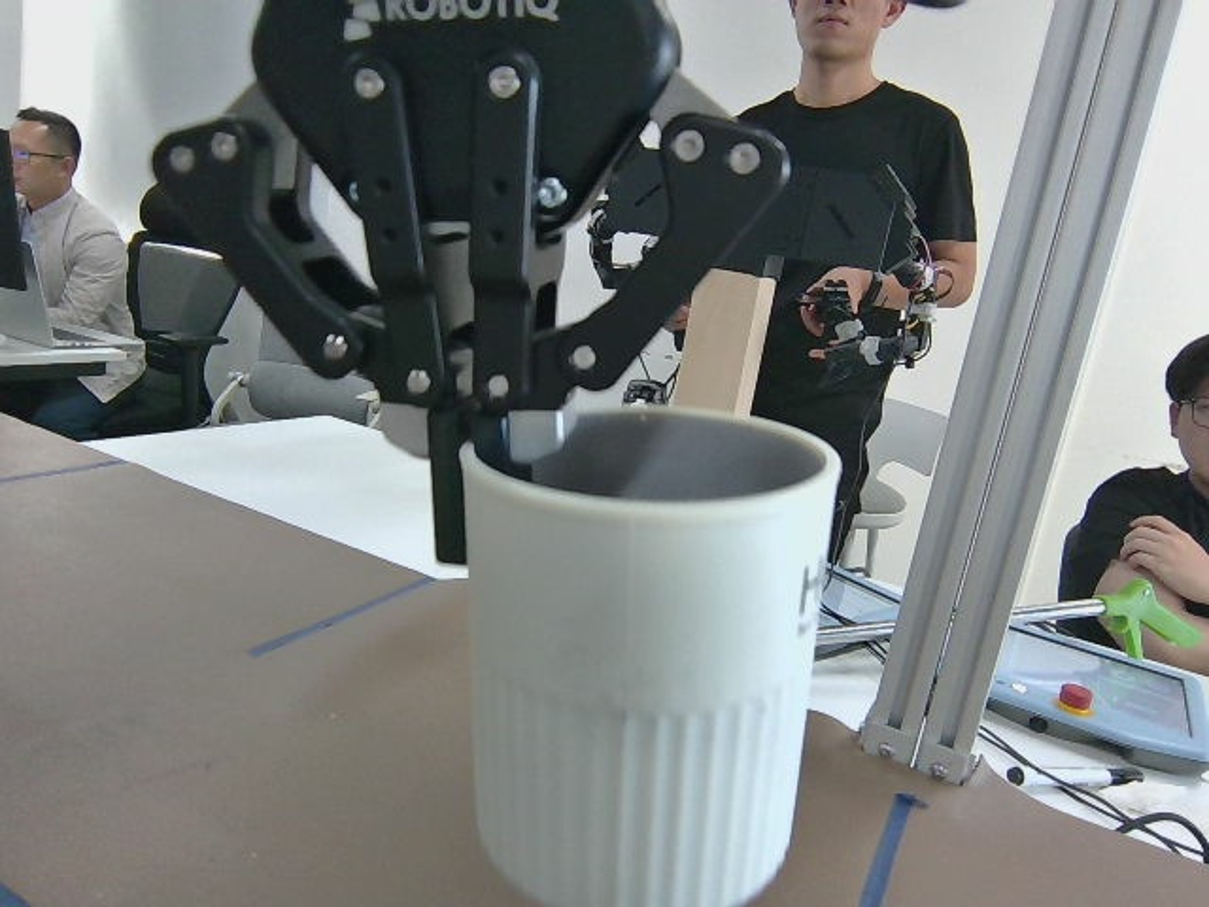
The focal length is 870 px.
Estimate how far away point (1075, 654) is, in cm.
101.0
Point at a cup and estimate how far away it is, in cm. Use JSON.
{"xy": [648, 575], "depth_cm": 16.7}
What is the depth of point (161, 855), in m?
0.39
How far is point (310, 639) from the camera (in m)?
0.60
